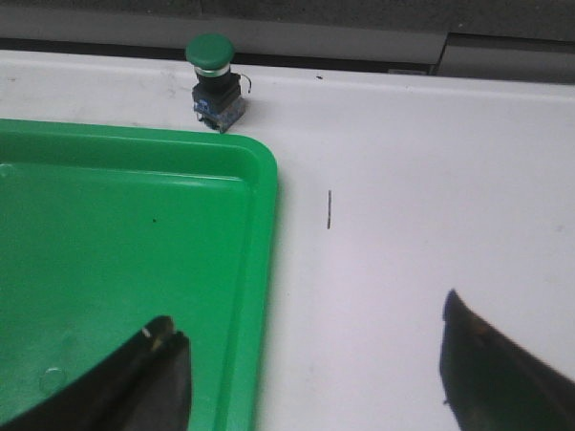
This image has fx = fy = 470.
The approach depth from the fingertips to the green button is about 29.0 cm.
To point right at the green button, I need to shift 7.8 cm left and 6.3 cm up.
